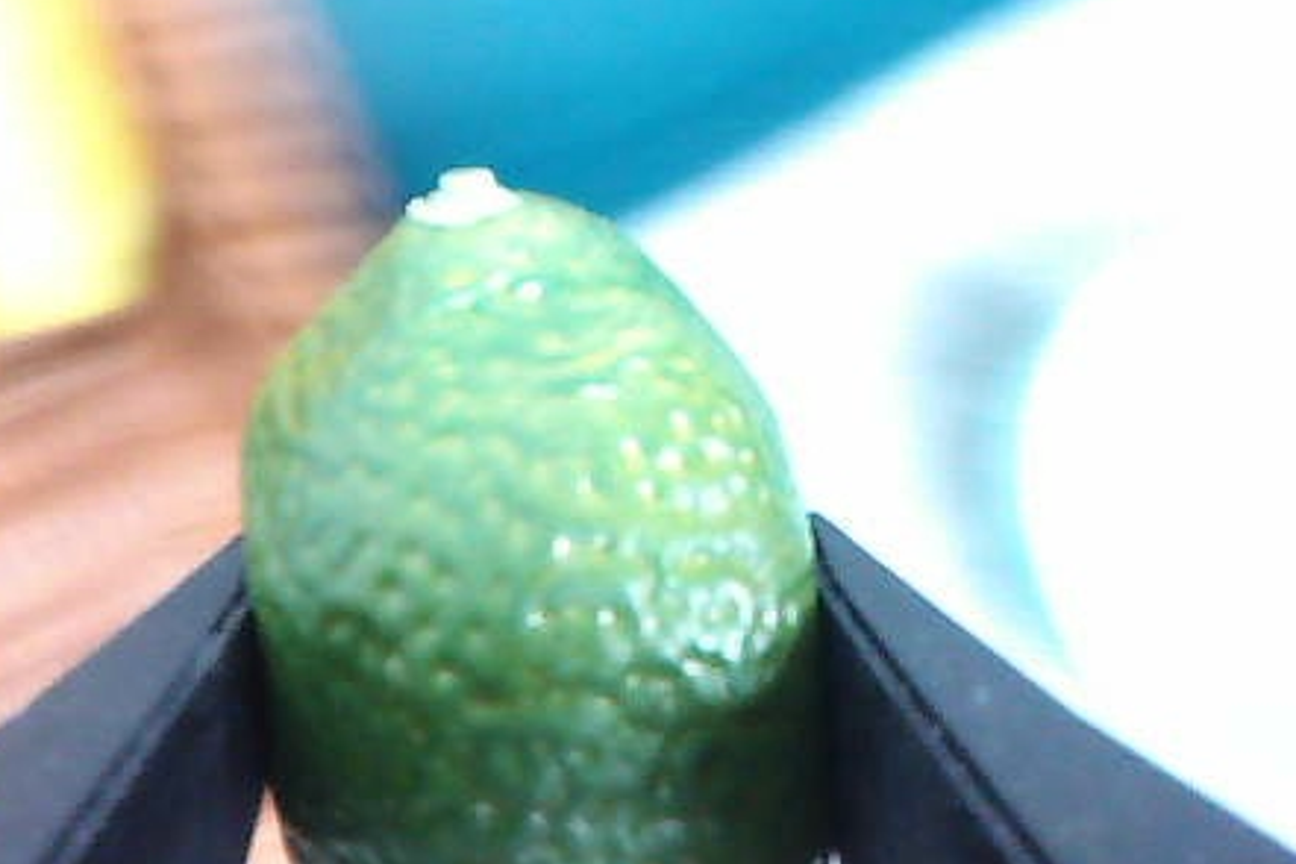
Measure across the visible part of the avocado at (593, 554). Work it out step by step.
Real size ≈ 4.6 cm
Opposite edges: (249, 563), (813, 549)
Apparent size = √((813 − 249)² + (563 − 549)²) = 564 px
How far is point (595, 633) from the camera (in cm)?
9.6
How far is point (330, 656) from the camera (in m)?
0.103
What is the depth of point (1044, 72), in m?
0.358
